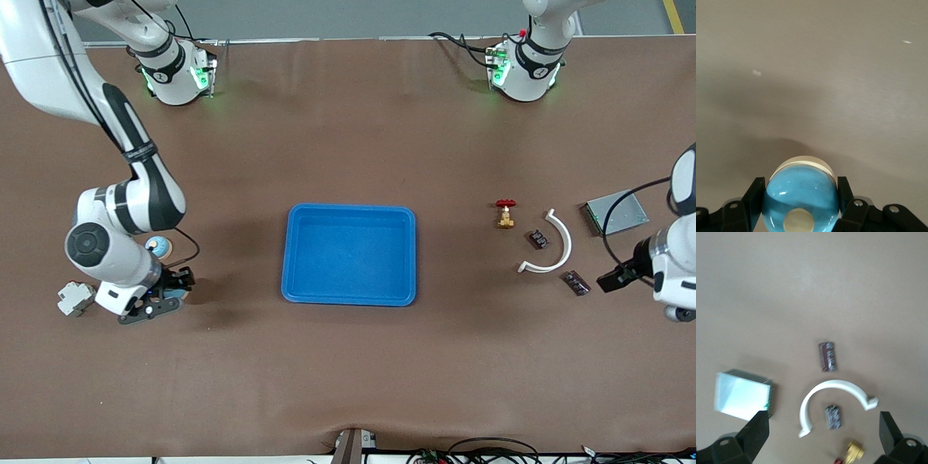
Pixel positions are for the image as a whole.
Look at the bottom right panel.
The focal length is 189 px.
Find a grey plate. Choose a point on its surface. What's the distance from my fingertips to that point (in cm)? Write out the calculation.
Where the fingertips would meet: pixel (823, 421), depth ≈ 16.4 cm
Grey plate: pixel (742, 396), depth ≈ 43.3 cm
Forward = object depth - fingertip depth = 43.3 - 16.4 = 26.9 cm
Right of the fingertips ≈ -20.5 cm
Down from the fingertips ≈ 4.4 cm
Total distance = √(forward² + right² + down²) = √(26.9² + (-20.5)² + 4.4²) = 34.1 cm
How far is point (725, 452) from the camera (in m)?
0.095
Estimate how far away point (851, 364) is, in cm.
41.9
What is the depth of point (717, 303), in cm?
44.3
